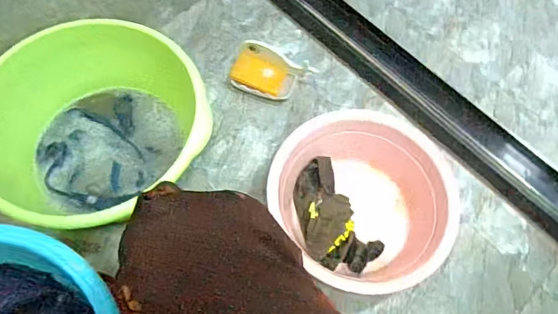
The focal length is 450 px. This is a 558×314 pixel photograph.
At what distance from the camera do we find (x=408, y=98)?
3.028ft

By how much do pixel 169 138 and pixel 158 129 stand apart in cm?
2.7

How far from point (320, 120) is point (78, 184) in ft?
1.449

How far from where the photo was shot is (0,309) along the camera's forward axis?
0.488 m

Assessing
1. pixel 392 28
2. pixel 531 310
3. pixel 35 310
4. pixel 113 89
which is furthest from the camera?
pixel 392 28

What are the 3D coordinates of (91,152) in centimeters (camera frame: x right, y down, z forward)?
(-34.4, -0.8, 82.7)

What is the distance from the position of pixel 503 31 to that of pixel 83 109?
3.048 ft

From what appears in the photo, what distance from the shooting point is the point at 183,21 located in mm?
1018

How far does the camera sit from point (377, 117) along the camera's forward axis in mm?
783

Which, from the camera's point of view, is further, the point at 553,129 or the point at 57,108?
the point at 553,129

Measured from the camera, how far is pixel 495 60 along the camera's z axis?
1000mm

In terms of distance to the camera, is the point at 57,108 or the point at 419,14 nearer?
the point at 57,108

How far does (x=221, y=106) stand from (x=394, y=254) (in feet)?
1.464

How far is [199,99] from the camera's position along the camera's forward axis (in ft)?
2.319

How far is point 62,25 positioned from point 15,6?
3.23 inches

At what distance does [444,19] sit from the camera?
3.428 ft

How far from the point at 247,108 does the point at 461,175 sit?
44.2cm

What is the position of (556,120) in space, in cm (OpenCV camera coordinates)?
(58.8, -7.7, 95.1)

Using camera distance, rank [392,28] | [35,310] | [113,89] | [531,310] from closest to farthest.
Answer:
[35,310] → [531,310] → [113,89] → [392,28]

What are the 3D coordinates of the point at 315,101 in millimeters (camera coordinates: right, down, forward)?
(75, -115, 931)

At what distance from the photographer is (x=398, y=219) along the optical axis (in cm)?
83.1

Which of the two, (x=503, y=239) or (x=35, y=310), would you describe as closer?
(x=35, y=310)

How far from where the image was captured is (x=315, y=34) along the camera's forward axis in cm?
99.8
